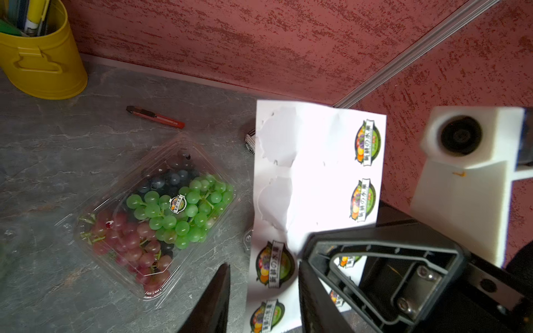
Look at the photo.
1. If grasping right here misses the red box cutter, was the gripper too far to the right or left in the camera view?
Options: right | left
right
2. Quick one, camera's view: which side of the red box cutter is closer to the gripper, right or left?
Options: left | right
right
